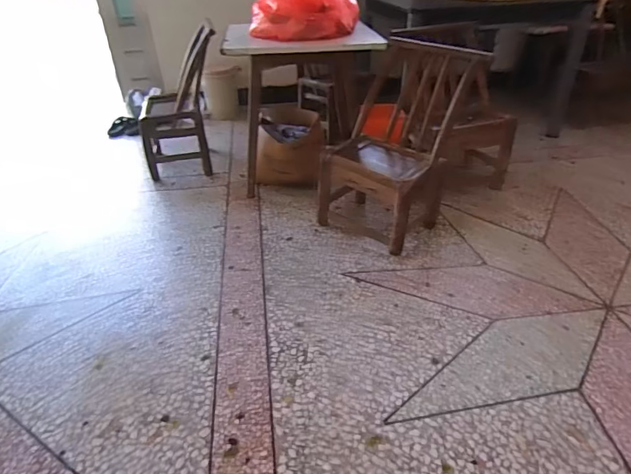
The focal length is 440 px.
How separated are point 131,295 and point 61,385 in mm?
356

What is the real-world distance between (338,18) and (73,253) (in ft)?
4.626

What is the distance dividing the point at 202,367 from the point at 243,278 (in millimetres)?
389

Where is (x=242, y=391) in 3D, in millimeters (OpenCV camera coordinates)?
(-185, 394, 1098)

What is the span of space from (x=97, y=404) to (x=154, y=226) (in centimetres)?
91.0

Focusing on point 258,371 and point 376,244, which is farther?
point 376,244

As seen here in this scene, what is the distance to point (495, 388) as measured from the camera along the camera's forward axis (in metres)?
1.086

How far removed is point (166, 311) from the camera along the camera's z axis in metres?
1.380

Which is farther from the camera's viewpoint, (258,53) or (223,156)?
(223,156)

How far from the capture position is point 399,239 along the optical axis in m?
1.507

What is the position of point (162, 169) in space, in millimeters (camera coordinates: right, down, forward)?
(-861, -377, 2487)

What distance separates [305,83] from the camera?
8.397 feet

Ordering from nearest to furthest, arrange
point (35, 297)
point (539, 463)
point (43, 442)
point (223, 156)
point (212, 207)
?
1. point (539, 463)
2. point (43, 442)
3. point (35, 297)
4. point (212, 207)
5. point (223, 156)

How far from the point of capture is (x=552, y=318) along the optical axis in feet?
4.243

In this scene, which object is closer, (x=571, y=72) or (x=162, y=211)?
(x=162, y=211)

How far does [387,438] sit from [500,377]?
35.7 centimetres

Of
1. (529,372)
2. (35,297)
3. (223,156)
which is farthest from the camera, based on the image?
(223,156)

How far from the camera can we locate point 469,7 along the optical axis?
7.059 feet

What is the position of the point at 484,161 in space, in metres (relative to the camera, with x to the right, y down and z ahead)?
(0.820, -0.365, 2.139)

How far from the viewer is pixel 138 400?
1.099 m

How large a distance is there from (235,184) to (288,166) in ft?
1.081

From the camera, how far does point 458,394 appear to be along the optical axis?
3.521ft

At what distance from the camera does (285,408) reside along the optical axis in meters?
1.050
